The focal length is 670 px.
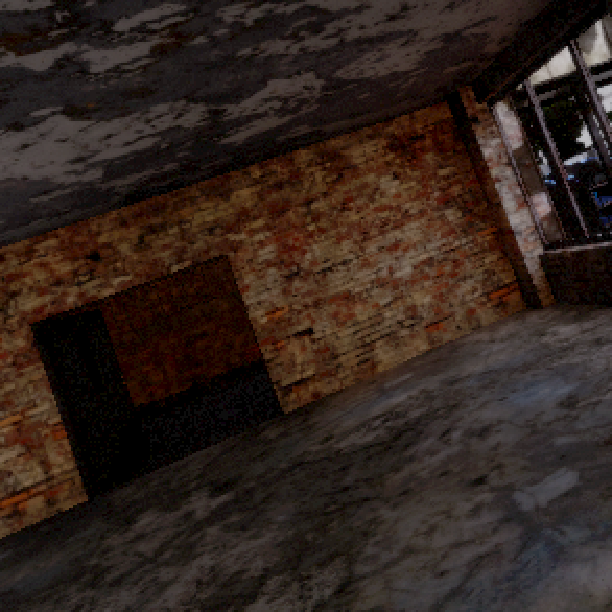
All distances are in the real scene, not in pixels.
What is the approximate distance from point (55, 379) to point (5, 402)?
1.81 ft

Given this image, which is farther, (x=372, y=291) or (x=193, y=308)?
(x=193, y=308)

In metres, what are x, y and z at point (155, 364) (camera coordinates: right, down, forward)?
(-3.52, 1.25, 18.08)

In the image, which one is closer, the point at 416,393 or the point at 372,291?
the point at 416,393

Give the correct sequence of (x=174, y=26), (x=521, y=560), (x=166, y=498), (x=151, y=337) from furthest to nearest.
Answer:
1. (x=151, y=337)
2. (x=166, y=498)
3. (x=174, y=26)
4. (x=521, y=560)

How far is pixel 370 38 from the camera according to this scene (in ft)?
17.2

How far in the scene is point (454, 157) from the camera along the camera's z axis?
9194 mm

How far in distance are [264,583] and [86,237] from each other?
5.89 metres

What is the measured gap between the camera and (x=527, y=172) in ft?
28.3

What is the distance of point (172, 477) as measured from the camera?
8.34 meters

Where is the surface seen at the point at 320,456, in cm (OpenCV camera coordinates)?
(19, 129, 644)

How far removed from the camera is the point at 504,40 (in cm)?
673

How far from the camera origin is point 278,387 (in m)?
9.20

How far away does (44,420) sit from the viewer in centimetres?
910

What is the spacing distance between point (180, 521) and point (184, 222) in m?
3.96

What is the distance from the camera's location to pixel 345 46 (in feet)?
17.3

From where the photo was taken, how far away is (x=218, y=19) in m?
4.00

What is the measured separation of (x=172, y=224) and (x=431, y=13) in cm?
498

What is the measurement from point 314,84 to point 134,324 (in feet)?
42.1

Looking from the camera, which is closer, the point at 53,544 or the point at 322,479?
the point at 322,479

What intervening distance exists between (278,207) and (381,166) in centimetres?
152

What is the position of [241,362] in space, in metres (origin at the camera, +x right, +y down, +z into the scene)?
(-1.39, 1.19, 17.08)

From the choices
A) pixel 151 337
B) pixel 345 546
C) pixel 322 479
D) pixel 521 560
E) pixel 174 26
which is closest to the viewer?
pixel 521 560
